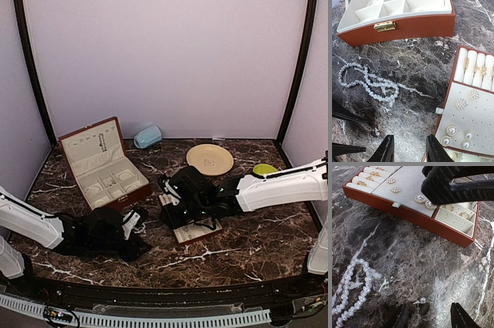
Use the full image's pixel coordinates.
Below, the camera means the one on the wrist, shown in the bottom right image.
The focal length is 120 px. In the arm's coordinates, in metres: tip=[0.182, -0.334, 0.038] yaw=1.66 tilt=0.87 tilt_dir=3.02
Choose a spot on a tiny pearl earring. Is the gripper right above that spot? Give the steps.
Tiny pearl earring: pixel (421, 300)
Where the gripper would land: (423, 306)
Offset right in the image ≈ -0.002 m
Offset up in the image ≈ 0.006 m
Image right, in the arm's axes = (cos(yaw), sin(yaw)) = (cos(1.66), sin(1.66)) = (-0.089, 0.996)
Image up, in the arm's axes = (-sin(yaw), cos(yaw)) = (-0.996, -0.089)
Move = offset right × image right + offset up × image up = -0.002 × (-0.089, 0.996) + 0.006 × (-0.996, -0.089) = (-0.006, -0.003) m
Target = tip + move = (0.182, -0.334) + (-0.006, -0.003) = (0.176, -0.337) m
Distance to move = √((-0.006)² + (-0.003)²) = 0.007 m
Lined up (within 0.02 m)? 0.007 < 0.02, so yes
